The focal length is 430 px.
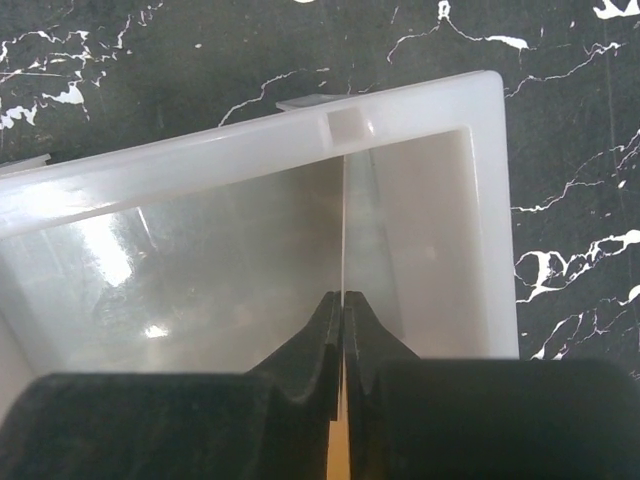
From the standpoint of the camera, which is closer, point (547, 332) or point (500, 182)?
point (500, 182)

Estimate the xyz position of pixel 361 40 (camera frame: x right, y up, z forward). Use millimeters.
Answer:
(15, 72, 156)

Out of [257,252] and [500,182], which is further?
[257,252]

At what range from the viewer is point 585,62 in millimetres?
174

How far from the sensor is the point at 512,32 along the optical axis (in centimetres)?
16.5

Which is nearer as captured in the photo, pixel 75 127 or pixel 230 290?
pixel 75 127

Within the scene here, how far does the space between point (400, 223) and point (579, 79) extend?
100mm

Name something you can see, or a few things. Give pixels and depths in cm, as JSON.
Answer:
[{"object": "thin card", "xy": [344, 225], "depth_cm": 17.4}, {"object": "white translucent plastic bin", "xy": [224, 150], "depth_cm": 8.3}]

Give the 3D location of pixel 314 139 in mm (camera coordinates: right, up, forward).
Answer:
(-1, 19, 84)

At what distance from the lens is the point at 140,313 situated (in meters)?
0.170

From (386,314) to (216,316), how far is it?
0.072m

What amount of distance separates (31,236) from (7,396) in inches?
2.20

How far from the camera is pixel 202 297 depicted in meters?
0.173

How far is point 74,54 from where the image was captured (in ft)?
0.466

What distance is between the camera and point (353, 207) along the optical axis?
0.172 metres

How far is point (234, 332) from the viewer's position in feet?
0.589

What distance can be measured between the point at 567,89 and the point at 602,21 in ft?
0.096

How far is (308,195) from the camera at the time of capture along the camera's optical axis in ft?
0.549
